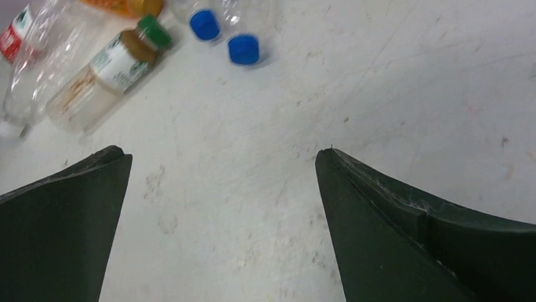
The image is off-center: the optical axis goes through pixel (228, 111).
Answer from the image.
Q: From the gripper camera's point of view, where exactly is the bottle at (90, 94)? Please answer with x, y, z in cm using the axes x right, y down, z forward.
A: (-16.0, -2.0, 39.6)
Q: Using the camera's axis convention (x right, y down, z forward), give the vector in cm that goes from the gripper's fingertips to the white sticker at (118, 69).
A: (-12.1, -6.6, 23.6)
